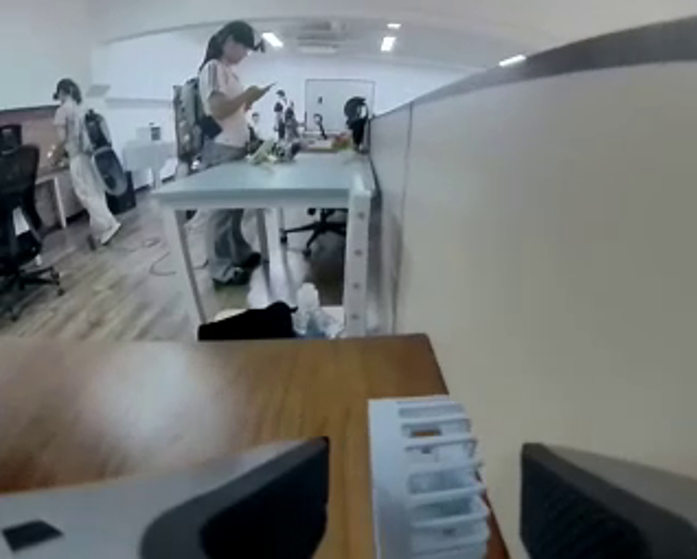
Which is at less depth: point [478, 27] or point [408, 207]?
point [408, 207]
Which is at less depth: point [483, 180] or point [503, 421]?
point [503, 421]
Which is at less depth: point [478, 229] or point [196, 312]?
point [478, 229]
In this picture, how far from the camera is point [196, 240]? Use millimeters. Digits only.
2929
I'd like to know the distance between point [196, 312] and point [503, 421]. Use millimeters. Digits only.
1365
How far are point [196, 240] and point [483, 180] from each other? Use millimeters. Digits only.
3100
